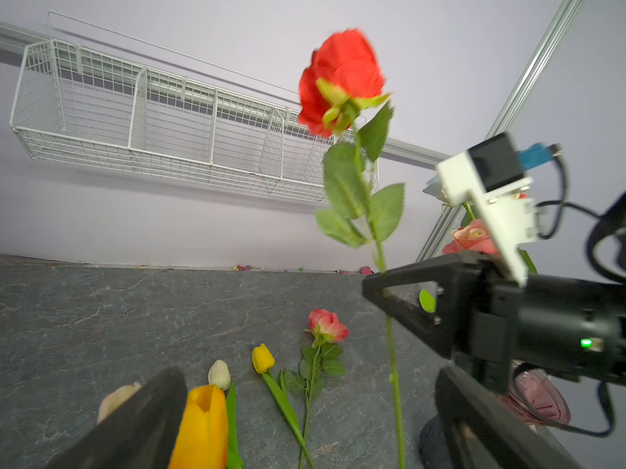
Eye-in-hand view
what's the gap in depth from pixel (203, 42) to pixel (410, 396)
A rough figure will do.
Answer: about 102 mm
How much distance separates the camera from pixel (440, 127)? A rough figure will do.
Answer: about 717 mm
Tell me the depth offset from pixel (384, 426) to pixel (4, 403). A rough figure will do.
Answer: about -143 mm
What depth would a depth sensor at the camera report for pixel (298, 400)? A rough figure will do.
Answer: about 467 mm
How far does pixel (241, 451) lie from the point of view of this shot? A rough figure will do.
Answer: about 380 mm
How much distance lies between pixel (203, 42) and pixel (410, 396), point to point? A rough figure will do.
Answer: about 745 mm
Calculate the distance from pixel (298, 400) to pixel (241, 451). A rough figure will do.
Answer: about 118 mm
